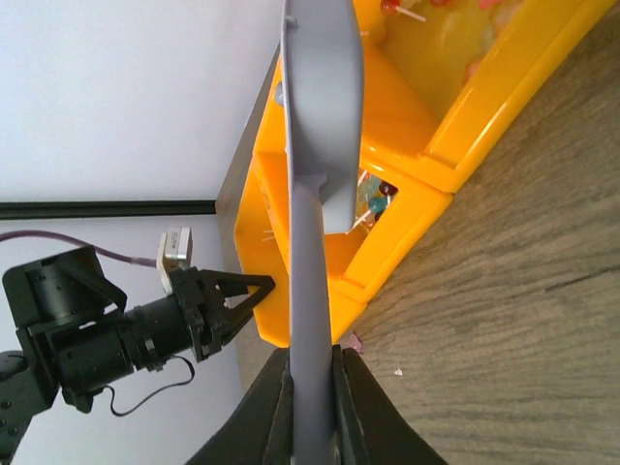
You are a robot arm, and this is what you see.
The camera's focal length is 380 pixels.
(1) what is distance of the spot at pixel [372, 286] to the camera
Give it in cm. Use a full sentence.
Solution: By my estimate, the spot at pixel [372, 286] is 28.1 centimeters from the camera.
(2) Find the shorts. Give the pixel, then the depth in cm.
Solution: I can't tell, because I don't see any shorts.
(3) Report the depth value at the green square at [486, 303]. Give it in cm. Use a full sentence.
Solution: I'd need a view that shows the green square, and this one doesn't.
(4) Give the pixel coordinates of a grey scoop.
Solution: [320, 116]
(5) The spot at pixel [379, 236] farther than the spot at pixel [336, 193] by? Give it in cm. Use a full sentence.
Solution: The spot at pixel [379, 236] is more remote from the camera than the spot at pixel [336, 193] by 11.9 centimeters.
